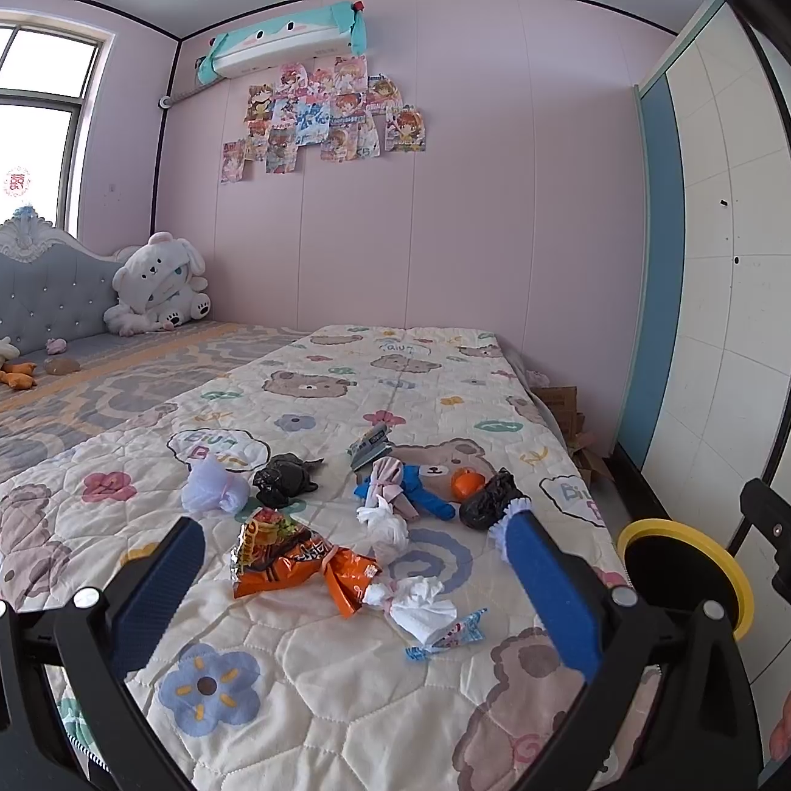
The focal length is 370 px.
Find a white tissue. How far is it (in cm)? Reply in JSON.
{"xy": [417, 603], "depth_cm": 26.5}
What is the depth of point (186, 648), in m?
0.226
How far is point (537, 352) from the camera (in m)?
1.678
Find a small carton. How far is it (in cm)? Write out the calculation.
Pixel: (372, 443)
Opposite edges: (350, 460), (387, 435)
Size in pixels = √((387 - 350)² + (460 - 435)²) = 45 px
True size ≈ 6.5 cm
Depth = focal length × true size / size in pixels = 370 × 6.5 / 45 = 53.4 cm
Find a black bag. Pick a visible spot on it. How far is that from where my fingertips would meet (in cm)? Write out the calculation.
Where the fingertips would meet: pixel (352, 511), depth ≈ 13.1 cm
Black bag: pixel (284, 478), depth ≈ 45.2 cm
Forward = object depth - fingertip depth = 45.2 - 13.1 = 32.1 cm
Right of the fingertips ≈ -8.5 cm
Down from the fingertips ≈ 4.5 cm
Distance = √(forward² + right² + down²) = √(32.1² + (-8.5)² + 4.5²) = 33.5 cm
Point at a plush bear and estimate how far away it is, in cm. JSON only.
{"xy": [160, 285], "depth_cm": 186.8}
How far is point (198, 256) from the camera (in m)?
1.947
